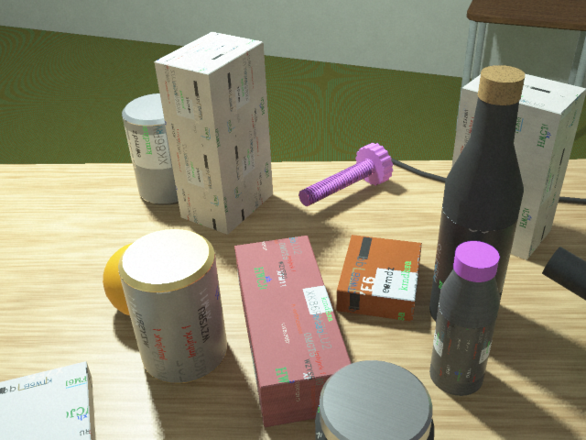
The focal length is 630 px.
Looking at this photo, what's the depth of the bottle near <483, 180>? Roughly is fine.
47 cm
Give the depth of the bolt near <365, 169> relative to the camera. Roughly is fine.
73 cm
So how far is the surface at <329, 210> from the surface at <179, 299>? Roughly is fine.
29 cm
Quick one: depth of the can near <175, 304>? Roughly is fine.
47 cm
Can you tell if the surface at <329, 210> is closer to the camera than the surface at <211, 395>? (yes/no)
no
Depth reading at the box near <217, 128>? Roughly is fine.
61 cm
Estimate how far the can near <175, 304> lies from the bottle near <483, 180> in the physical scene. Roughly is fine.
25 cm
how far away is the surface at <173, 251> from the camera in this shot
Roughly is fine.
49 cm
